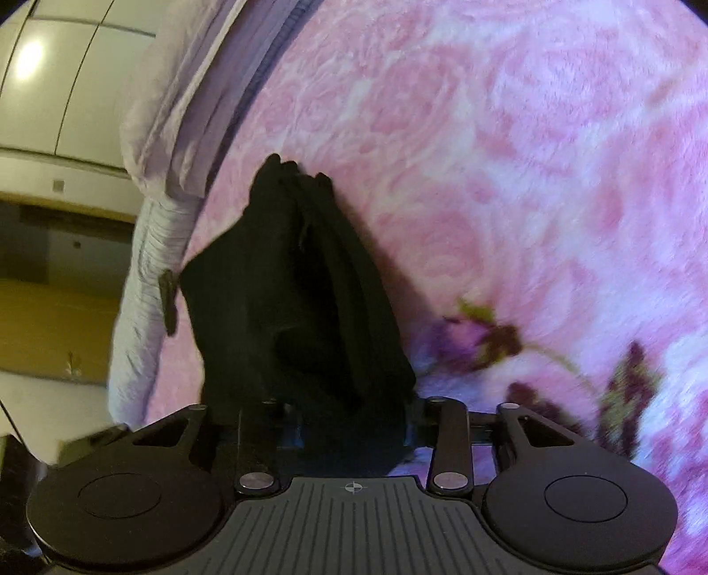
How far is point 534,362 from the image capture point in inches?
5.27

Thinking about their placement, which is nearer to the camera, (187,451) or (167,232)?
(187,451)

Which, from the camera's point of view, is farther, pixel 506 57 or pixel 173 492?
pixel 506 57

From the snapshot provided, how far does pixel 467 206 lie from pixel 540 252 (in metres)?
0.053

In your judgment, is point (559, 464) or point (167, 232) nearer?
point (559, 464)

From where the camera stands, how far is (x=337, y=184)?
0.266 metres

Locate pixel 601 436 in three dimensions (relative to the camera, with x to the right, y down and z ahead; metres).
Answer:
(0.110, 0.056, 0.102)

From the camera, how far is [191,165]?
1.854 ft

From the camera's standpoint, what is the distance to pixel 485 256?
16.0cm

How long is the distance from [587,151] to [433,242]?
0.350 ft

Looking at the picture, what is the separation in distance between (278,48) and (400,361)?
2.138 ft

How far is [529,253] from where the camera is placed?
0.465 feet

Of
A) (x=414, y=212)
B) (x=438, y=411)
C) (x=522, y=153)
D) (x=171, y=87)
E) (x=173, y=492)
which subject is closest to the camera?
(x=173, y=492)

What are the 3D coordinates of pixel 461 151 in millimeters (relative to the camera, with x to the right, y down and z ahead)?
(70, -98, 176)

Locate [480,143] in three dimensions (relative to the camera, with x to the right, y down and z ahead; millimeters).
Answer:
(79, -99, 166)

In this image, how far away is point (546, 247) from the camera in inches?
5.32

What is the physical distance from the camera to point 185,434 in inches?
2.78

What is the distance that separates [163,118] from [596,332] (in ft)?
2.374

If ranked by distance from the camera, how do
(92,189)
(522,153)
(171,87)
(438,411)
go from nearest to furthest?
1. (438,411)
2. (522,153)
3. (171,87)
4. (92,189)

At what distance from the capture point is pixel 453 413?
87mm

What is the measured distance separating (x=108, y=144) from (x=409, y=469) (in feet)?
6.818

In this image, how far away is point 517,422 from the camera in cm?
7.7

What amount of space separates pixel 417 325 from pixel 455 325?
2.6 cm
